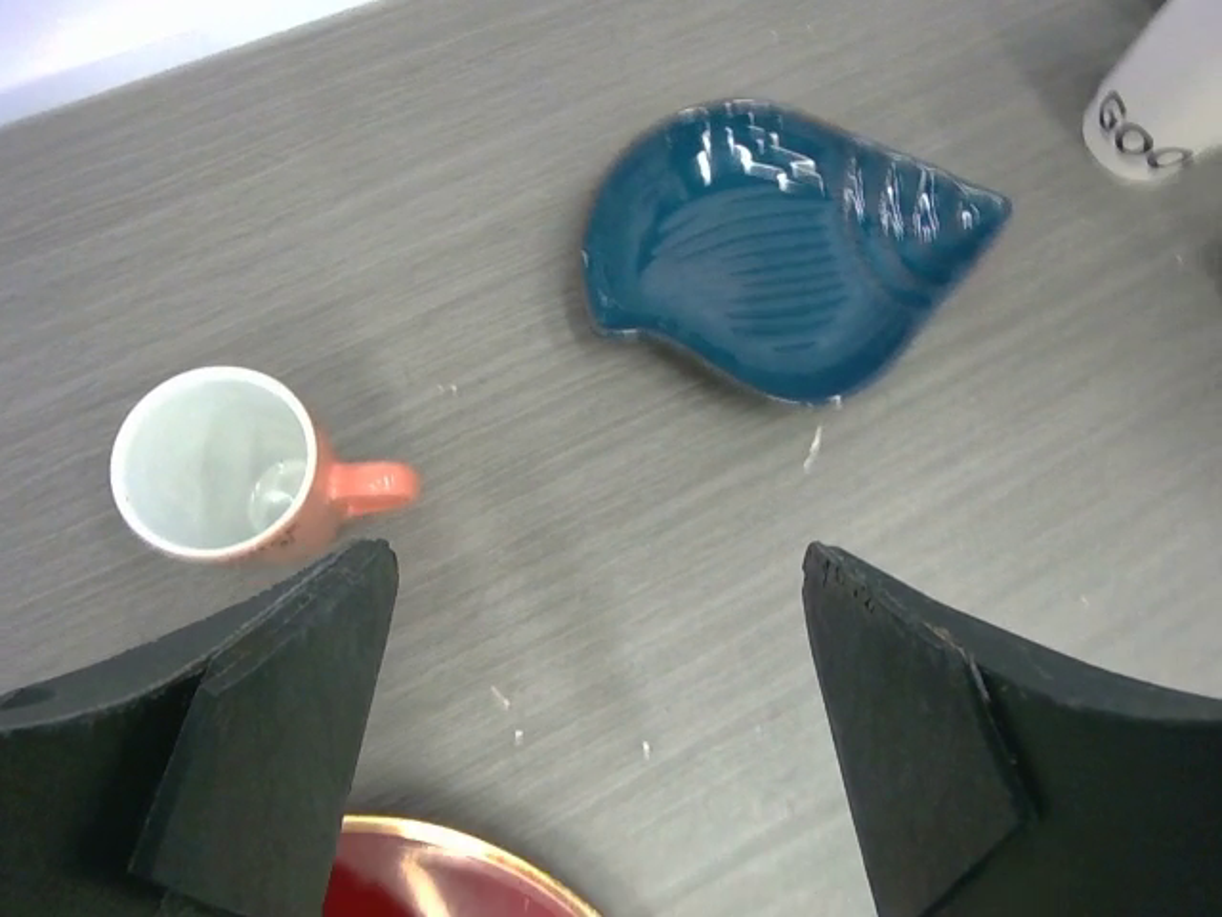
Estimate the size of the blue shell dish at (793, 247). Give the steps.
True size ≈ 16.8 cm
Opposite edges: (601, 183), (930, 311)
Size in the image = sqrt((930 - 601)^2 + (311 - 183)^2) = 353 px
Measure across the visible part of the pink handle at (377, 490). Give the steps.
True size ≈ 3.3 cm
Opposite edges: (327, 490), (419, 490)
Size in the image = 419 - 327 = 92 px
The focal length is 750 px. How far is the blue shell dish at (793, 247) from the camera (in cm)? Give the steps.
Distance = focal length * true size / size in the image = 750 * 16.8 / 353 = 35.7 cm
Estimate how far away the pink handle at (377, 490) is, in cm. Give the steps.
Distance = focal length * true size / size in the image = 750 * 3.3 / 92 = 26.9 cm
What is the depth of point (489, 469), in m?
0.352
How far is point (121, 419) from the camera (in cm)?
34.5
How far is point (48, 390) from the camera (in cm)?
34.6
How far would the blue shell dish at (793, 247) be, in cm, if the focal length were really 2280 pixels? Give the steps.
Distance = focal length * true size / size in the image = 2280 * 16.8 / 353 = 108.5 cm
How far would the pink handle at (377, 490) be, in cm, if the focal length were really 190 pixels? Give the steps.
Distance = focal length * true size / size in the image = 190 * 3.3 / 92 = 6.8 cm
